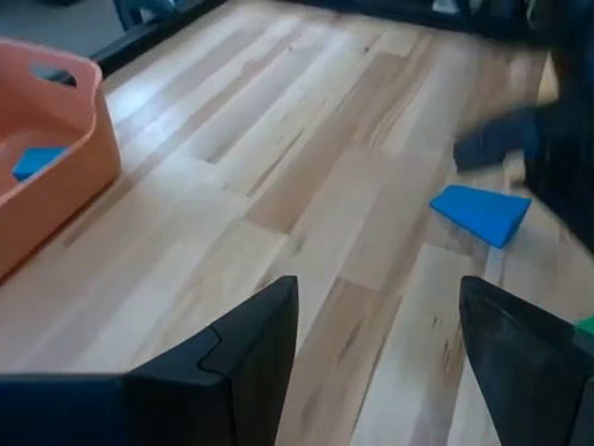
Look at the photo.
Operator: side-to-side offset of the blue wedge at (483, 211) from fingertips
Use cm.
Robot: Right by 8.2 centimeters.
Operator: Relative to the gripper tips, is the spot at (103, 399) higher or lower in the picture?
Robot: Lower.
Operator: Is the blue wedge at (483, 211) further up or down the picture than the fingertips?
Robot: Up.
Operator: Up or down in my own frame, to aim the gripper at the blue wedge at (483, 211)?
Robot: Down.
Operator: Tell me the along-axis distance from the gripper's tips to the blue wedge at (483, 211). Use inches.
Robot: Approx. 6.4 inches.
